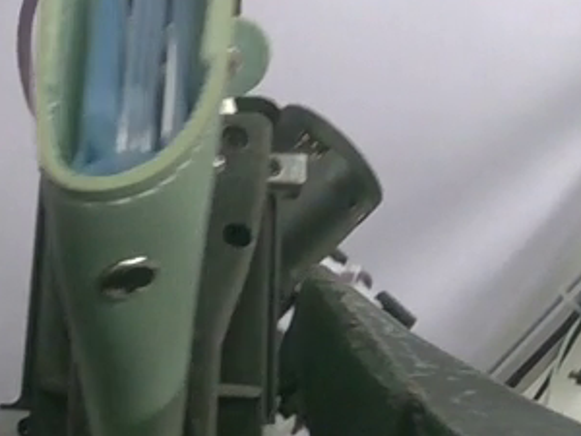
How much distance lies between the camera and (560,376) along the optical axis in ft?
2.65

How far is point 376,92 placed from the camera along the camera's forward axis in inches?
30.85

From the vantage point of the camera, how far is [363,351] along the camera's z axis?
10.5cm

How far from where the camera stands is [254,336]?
0.23 metres

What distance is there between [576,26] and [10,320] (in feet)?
1.97

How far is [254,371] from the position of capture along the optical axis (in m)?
0.23

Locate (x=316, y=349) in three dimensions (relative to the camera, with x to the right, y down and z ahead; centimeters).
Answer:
(0.3, 1.8, 11.8)

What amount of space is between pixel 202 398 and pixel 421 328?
69.2 centimetres

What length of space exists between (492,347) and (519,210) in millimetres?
135

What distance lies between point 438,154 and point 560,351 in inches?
8.11

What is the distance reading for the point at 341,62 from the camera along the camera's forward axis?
77.6 cm

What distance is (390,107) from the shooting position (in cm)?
78.9

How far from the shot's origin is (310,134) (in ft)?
1.08

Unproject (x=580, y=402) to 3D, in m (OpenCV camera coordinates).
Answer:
(0.323, 0.207, 1.008)

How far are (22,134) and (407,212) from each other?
0.37m

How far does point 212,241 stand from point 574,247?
2.219 feet

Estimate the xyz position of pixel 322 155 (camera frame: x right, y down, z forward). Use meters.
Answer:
(0.011, -0.024, 0.324)

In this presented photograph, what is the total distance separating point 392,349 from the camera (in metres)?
0.10
